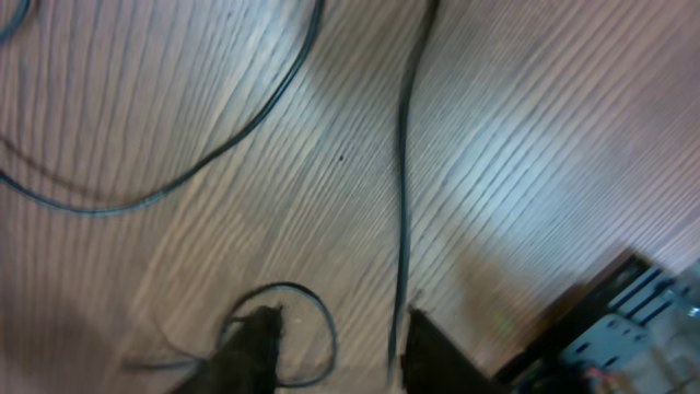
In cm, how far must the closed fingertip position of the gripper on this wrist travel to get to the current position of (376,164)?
18.3

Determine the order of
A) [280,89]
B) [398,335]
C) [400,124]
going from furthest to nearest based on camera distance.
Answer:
1. [398,335]
2. [400,124]
3. [280,89]

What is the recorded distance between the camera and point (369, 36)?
0.226 meters

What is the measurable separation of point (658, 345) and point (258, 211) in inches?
15.24

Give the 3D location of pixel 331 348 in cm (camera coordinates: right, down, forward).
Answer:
(-1.5, 15.5, 35.8)

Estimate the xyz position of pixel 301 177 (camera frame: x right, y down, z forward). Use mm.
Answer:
(-35, -13, 270)

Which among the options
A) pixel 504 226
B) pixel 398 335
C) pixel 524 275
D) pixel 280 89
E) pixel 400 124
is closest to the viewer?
pixel 280 89

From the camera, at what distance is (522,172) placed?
0.900ft

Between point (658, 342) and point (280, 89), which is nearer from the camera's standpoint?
point (280, 89)

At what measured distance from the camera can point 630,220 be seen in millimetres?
299

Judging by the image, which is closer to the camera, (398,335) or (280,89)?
(280,89)

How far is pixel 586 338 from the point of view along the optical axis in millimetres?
321

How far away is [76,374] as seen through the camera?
0.361 metres

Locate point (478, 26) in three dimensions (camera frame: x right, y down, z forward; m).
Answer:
(0.084, -0.108, 0.226)

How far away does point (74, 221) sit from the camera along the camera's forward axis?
0.916 feet

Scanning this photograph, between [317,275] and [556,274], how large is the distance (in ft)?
0.715

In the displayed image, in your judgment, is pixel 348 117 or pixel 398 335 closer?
pixel 348 117

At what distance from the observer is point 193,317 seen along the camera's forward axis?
33.1 cm

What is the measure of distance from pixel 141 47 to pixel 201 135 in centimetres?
6.4

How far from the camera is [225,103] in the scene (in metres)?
0.242

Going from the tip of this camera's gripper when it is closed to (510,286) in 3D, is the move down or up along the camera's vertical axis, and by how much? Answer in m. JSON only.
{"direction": "down", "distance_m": 0.049}

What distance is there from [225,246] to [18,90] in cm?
17.4

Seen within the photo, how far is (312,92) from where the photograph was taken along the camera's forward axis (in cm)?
24.1

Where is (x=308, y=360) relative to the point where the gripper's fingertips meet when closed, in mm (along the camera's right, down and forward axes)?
(-39, 135, 269)

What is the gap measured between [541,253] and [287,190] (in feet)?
0.747

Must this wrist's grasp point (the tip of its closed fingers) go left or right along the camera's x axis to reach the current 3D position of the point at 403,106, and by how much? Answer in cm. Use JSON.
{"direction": "right", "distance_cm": 3.9}

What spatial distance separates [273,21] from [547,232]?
0.270 metres
